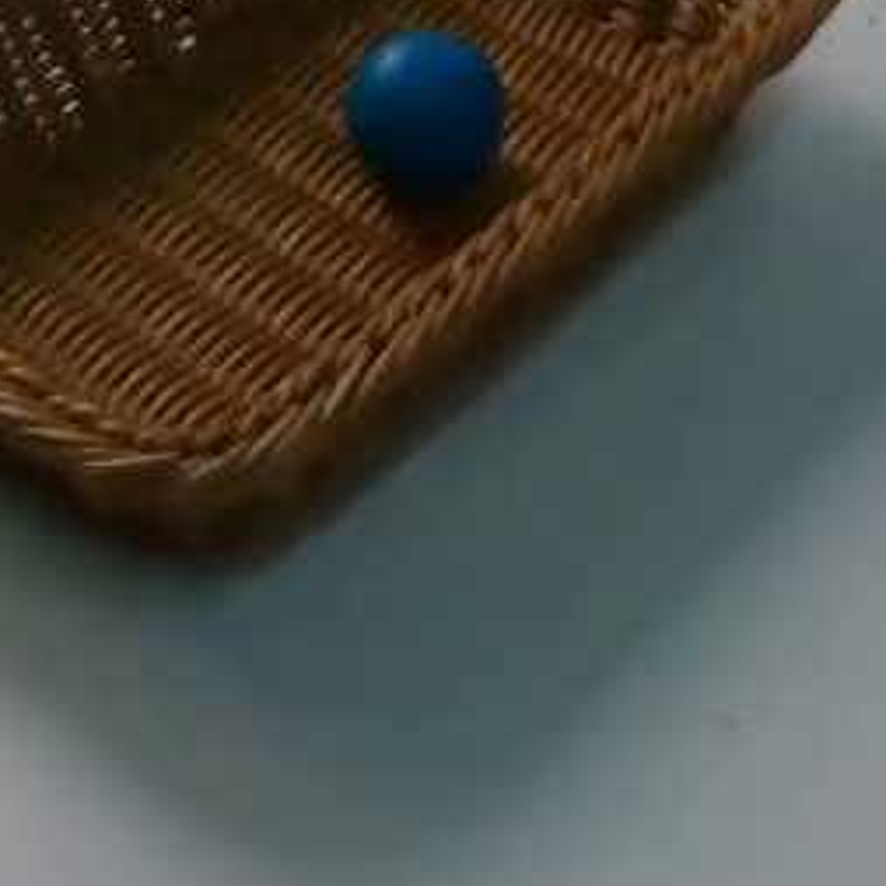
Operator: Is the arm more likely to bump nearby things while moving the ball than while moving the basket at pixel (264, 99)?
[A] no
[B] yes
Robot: A
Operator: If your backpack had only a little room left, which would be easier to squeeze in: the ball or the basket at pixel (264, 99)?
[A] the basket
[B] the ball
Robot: B
